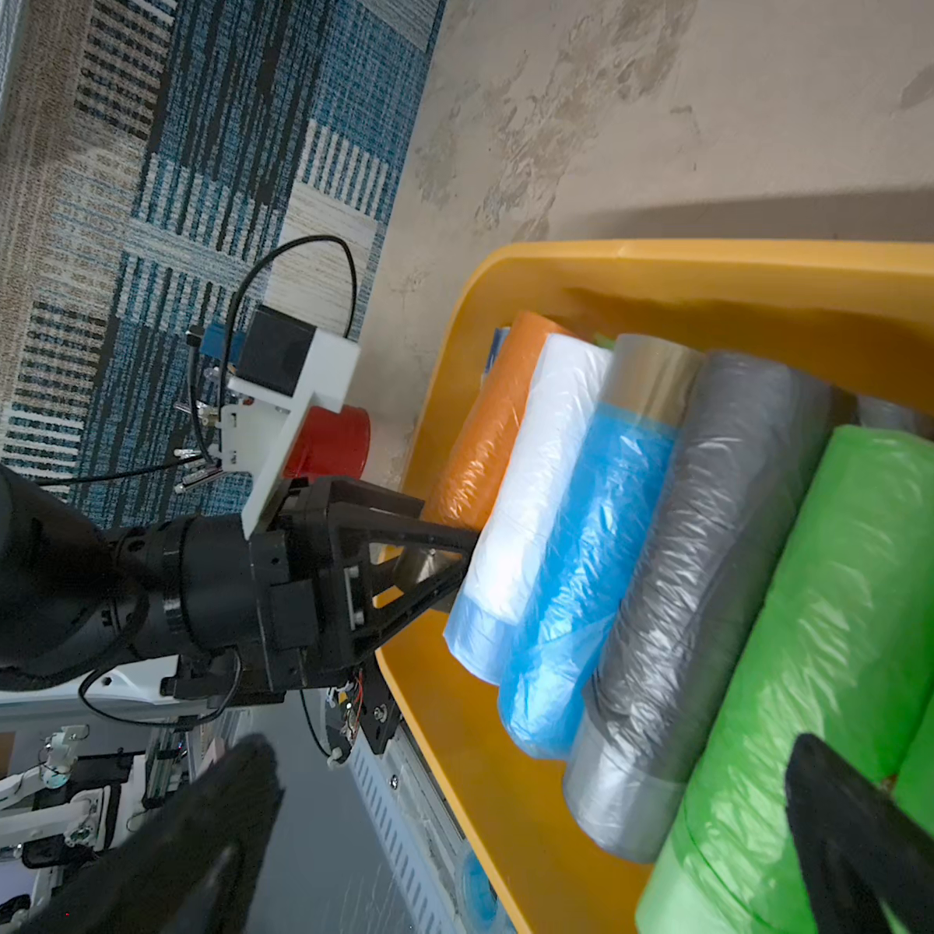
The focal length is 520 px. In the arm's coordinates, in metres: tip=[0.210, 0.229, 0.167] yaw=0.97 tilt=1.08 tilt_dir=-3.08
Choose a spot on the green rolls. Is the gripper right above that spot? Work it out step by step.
Green rolls: at (923, 647)
Spot straight below the gripper: (740, 725)
Error right in the picture ~ 0.044 m
Error up in the picture ~ 0.019 m
Picture right, in the arm's axes = (cos(yaw), sin(yaw)) = (cos(0.97), sin(0.97)) = (0.565, 0.825)
Picture up, in the arm's axes = (-sin(yaw), cos(yaw)) = (-0.825, 0.565)
Move = error right * picture right + error up * picture up = 0.044 * (0.565, 0.825) + 0.019 * (-0.825, 0.565) = (0.009, 0.047) m
Goal = tip + move = (0.210, 0.229) + (0.009, 0.047) = (0.219, 0.276) m
Distance to move = sqrt(0.009**2 + 0.047**2) = 0.048 m
Lined up (within 0.02 m)? 0.048 >= 0.02, so no
